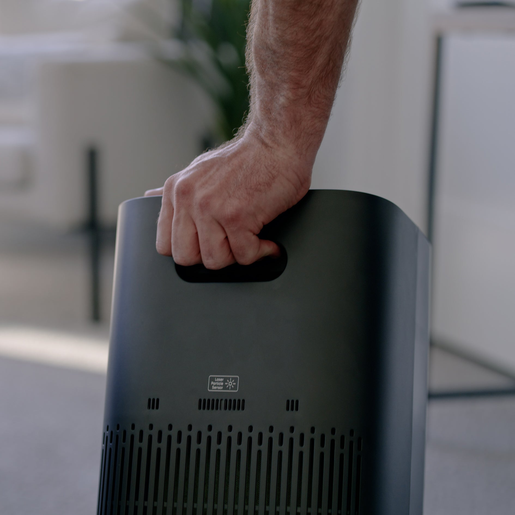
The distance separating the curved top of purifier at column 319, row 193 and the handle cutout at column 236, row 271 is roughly 9.6 centimeters.
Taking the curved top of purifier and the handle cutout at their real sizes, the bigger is the curved top of purifier.
